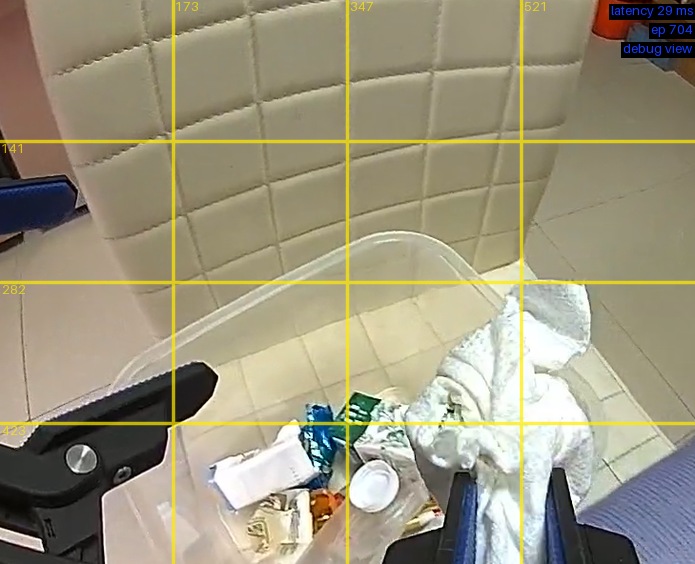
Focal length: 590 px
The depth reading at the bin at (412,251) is 16 inches.
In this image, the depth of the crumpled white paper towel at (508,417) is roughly 5 inches.
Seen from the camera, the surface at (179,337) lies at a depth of 15 inches.
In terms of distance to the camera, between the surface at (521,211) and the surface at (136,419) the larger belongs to the surface at (521,211).
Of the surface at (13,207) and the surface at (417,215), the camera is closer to the surface at (13,207).
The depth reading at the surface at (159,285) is 17 inches.
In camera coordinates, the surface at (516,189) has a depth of 20 inches.
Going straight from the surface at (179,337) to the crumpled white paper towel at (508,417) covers 12 inches.
